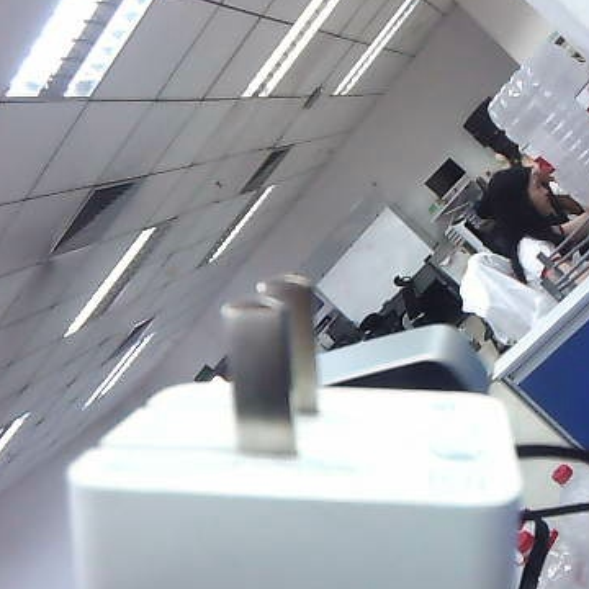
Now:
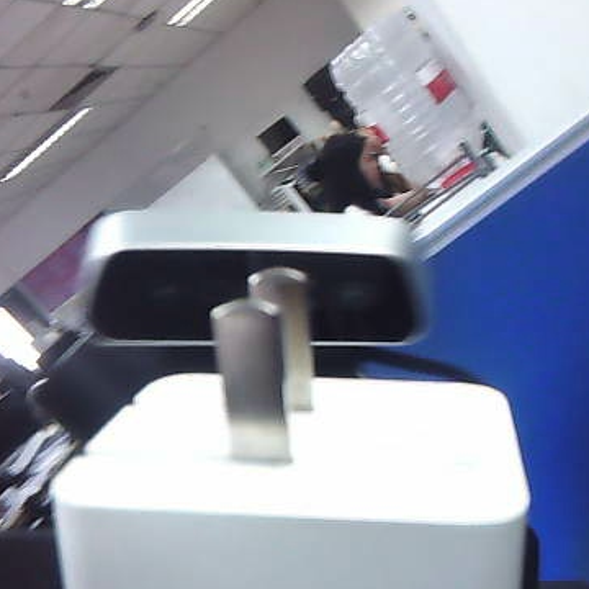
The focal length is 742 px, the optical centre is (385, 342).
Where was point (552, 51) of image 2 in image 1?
out of view
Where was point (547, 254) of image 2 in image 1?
out of view
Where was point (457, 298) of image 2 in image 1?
out of view
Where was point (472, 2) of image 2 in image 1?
out of view
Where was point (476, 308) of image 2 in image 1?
out of view
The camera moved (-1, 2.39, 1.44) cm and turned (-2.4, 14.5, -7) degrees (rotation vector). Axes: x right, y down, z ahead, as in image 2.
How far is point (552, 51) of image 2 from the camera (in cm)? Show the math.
Match in image 1: out of view, so can't triangulate
Depth ≈ 166.4 cm
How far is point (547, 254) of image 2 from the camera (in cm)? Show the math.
Match in image 1: out of view, so can't triangulate
Depth ≈ 65.4 cm
